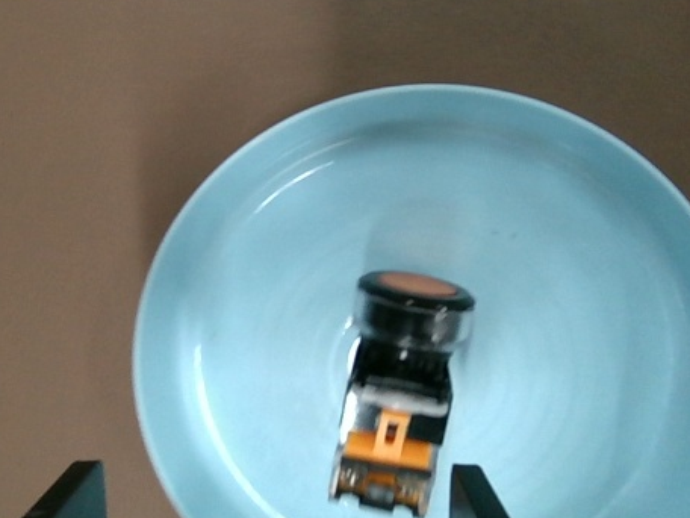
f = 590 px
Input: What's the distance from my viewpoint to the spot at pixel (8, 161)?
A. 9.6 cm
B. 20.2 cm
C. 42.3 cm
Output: B
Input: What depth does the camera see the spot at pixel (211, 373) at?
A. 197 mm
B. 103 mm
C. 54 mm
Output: A
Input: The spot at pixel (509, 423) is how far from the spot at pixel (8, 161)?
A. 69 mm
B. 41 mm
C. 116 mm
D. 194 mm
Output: D
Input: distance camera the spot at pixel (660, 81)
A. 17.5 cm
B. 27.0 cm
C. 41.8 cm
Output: A
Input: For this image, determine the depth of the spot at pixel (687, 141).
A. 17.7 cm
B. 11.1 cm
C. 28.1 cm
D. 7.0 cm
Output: A
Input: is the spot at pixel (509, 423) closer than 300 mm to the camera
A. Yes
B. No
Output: A
